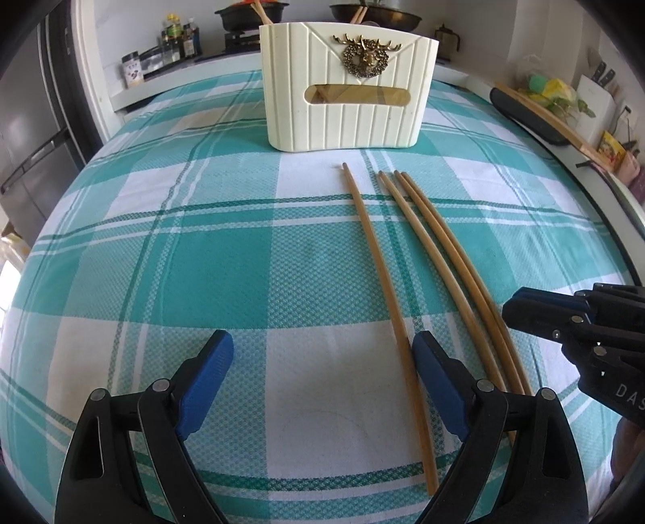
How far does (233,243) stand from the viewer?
15.3 centimetres

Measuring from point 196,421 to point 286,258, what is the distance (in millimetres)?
102

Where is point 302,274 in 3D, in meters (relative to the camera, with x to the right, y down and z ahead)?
(-0.010, 0.004, 0.141)

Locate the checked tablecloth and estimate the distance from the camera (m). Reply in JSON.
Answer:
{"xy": [161, 250], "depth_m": 0.148}

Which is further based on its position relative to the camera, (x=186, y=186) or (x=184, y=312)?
(x=186, y=186)

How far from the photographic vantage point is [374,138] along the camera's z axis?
21.6 cm

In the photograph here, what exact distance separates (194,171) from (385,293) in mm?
201

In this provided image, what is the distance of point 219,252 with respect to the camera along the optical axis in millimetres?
149

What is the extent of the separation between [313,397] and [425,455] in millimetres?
62

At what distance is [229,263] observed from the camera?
0.144m

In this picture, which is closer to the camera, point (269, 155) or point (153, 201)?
point (153, 201)

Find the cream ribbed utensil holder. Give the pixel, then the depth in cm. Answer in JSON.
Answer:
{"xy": [346, 120], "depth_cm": 19.7}

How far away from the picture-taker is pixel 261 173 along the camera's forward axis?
197 millimetres

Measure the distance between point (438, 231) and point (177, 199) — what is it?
206 mm

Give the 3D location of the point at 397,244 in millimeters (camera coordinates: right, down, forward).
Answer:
(50, -14, 155)

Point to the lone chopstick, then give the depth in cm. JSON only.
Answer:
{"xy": [390, 298], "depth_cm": 13.2}

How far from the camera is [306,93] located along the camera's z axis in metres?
0.170

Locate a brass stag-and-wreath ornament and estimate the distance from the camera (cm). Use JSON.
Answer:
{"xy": [366, 56], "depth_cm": 14.3}

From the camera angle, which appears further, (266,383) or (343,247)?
(343,247)

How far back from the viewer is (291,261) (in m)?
0.146

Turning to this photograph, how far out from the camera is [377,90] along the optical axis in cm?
17.4
